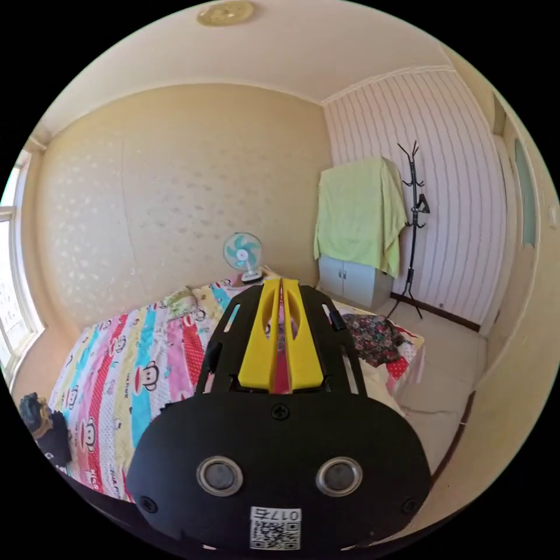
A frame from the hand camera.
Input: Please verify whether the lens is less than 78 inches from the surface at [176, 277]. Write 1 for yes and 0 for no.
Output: 1
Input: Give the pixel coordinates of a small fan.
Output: [242, 254]
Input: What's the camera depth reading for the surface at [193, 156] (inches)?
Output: 38.6
